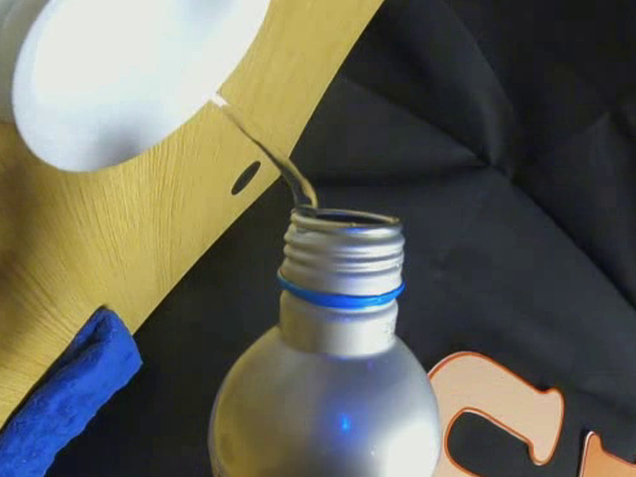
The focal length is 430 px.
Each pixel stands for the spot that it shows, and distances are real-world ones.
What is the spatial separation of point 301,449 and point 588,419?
78.5 centimetres

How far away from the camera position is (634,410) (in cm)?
64.6

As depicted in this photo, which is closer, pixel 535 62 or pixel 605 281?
pixel 535 62

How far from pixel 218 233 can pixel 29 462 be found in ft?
1.249

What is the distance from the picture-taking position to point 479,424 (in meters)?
0.496

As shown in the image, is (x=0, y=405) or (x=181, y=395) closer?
(x=0, y=405)

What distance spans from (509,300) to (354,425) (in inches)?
25.87

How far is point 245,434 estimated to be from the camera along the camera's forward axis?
79 millimetres

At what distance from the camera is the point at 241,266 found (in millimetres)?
545

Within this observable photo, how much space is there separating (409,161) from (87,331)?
0.596m

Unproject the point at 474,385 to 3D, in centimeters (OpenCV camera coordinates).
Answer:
(22.9, 23.1, 53.1)

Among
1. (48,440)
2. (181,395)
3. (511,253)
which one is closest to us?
(48,440)

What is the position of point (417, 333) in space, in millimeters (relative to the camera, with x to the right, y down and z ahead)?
(141, 148, 557)

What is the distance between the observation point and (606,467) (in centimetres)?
53.8

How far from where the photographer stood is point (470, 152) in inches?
28.90

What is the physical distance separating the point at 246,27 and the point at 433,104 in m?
0.656

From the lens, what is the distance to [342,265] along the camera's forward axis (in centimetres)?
8.0

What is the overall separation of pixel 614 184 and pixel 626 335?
40.3cm

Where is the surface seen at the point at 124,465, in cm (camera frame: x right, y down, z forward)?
(-21.7, 27.5, 35.8)

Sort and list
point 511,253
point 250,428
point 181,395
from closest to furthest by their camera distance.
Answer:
1. point 250,428
2. point 181,395
3. point 511,253

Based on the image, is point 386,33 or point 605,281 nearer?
point 386,33

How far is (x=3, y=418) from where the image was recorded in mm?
213

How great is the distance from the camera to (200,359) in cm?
45.6
